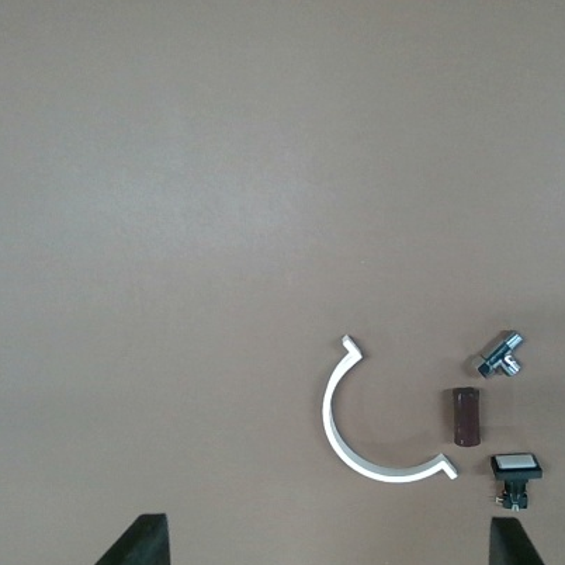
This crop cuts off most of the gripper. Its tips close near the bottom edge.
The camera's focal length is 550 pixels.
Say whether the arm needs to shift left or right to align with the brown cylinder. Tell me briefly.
Right, judging by the image.
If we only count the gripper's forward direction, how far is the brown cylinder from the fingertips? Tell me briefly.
42.4 centimetres in the pointing direction.
